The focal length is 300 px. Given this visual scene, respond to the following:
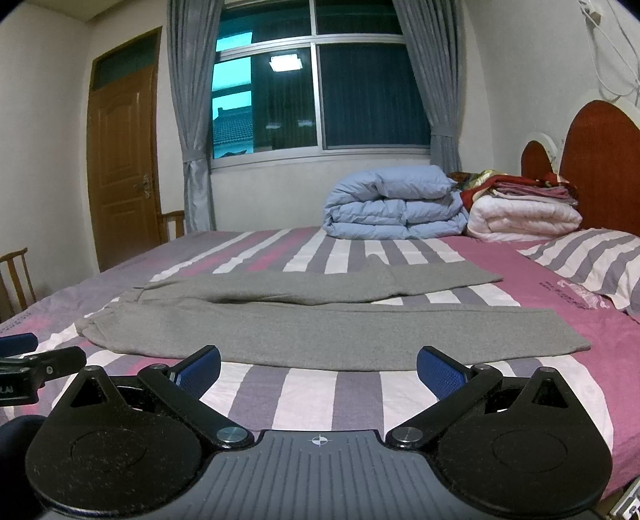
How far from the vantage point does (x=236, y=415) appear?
0.852 feet

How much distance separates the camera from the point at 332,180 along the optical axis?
6.170ft

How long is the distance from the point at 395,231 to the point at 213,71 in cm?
172.0

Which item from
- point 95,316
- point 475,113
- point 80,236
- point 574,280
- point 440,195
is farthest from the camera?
point 80,236

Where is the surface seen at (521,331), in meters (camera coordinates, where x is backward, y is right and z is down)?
(-0.357, 0.291, 0.077)

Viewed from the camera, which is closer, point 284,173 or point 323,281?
point 323,281

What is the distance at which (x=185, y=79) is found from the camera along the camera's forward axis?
1.555m

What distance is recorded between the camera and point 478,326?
390mm

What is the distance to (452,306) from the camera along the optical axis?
0.455 metres

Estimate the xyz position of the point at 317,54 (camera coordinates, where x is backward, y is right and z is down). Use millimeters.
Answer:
(-1654, -15, -1552)

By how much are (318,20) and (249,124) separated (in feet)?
3.200

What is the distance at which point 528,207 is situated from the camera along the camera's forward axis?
87.1 centimetres

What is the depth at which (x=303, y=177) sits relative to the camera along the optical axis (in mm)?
1881

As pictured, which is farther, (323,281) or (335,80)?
(335,80)

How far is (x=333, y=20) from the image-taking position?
1.561m

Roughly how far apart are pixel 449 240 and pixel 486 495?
101.4cm

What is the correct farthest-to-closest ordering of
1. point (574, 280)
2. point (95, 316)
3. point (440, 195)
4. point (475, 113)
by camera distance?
1. point (475, 113)
2. point (440, 195)
3. point (574, 280)
4. point (95, 316)

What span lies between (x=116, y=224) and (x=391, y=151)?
2.139 m

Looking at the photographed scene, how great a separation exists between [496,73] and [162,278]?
217.2 centimetres

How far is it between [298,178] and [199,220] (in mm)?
714

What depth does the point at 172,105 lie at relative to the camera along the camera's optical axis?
170.5cm

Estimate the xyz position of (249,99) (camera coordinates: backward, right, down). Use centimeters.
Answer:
(-178.2, -49.4, -124.8)

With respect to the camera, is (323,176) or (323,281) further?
(323,176)
